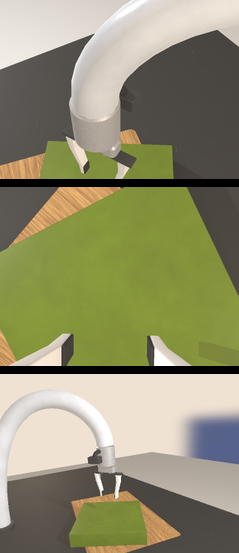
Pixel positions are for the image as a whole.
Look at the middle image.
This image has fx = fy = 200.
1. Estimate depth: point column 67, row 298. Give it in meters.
Roughly 0.218 m.
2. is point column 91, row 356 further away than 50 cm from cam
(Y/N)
N.
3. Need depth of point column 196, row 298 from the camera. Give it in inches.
Roughly 8.3 in.
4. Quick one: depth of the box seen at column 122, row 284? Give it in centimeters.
Roughly 21.4 cm.
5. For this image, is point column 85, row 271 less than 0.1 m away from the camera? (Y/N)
N.
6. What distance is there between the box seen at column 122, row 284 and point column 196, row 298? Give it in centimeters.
Roughly 8.1 cm.
